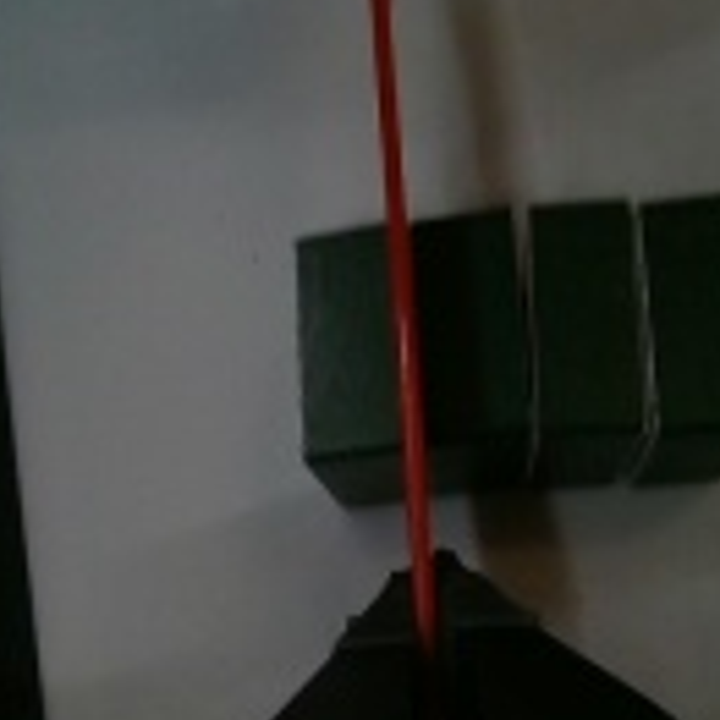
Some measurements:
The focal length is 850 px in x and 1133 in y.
The z-distance from the camera to the spot at pixel column 563, row 195 is 19.5 cm.
The spot at pixel column 24, row 184 has a depth from the camera of 21.7 cm.
By my estimate, the spot at pixel column 57, row 530 is 19.3 cm from the camera.
The estimated depth of the spot at pixel column 129, row 519 from the camera is 19.2 cm.
Comparing the spot at pixel column 354, row 35 with the spot at pixel column 563, row 535, the object at greater depth is the spot at pixel column 354, row 35.
The camera is separated from the spot at pixel column 96, row 19 by 22.6 cm.
